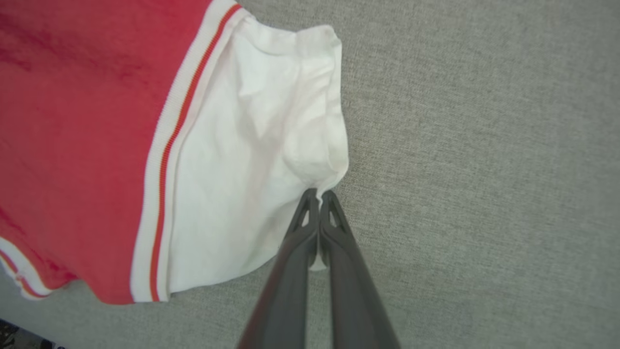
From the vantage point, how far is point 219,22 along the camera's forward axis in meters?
0.12

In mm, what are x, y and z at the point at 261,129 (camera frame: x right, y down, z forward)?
(-22, -20, 113)

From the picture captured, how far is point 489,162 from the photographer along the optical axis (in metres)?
0.12

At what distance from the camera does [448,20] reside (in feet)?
0.40

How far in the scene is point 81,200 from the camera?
124 mm

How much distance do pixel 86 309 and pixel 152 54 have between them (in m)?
0.15

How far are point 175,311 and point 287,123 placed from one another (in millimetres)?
122

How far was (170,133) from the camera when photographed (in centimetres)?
12.1

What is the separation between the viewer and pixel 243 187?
0.12 meters

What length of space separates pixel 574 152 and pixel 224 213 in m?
0.19

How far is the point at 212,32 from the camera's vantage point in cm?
11.6

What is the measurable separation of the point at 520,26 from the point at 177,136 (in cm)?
19.1

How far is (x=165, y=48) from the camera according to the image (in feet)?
0.39

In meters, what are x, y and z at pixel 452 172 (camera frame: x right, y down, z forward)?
(0.073, 0.000, 0.120)

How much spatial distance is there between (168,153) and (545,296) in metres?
0.21

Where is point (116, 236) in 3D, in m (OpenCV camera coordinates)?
(-0.101, 0.034, 0.124)

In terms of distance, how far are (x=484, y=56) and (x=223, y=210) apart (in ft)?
0.52

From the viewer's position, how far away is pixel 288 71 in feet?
0.38
